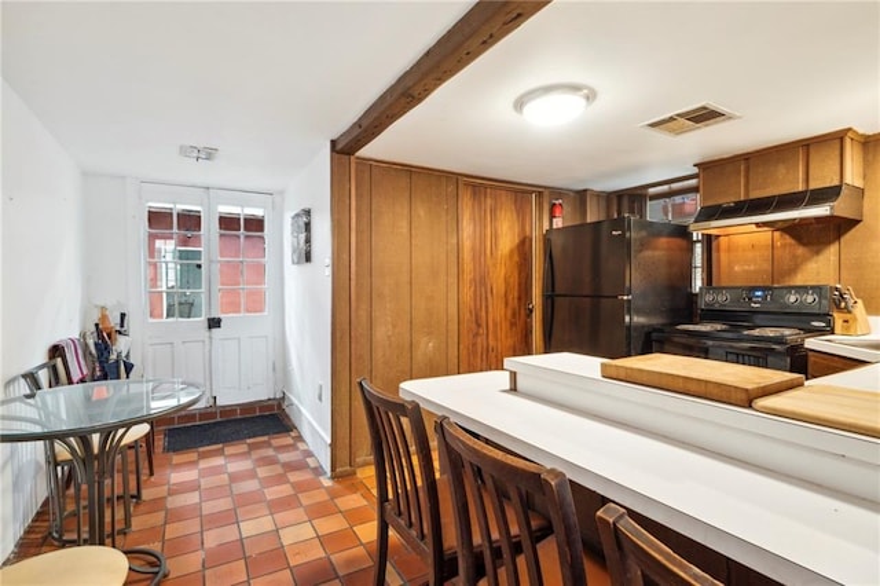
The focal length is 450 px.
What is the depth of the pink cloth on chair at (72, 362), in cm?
272.3
